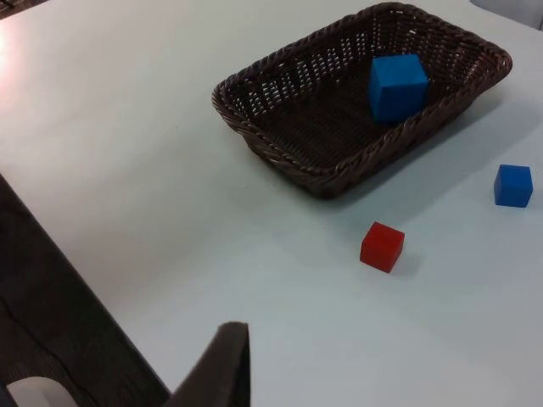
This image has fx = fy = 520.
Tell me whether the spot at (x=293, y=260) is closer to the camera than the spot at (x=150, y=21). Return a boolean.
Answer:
True
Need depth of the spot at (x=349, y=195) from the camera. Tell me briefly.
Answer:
It's roughly 21.0 inches from the lens.
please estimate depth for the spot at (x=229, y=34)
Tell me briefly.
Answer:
29.9 inches, roughly.
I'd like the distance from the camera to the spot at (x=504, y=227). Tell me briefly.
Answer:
Depth: 19.5 inches.
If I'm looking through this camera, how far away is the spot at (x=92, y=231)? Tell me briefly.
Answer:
I'd say 20.5 inches.
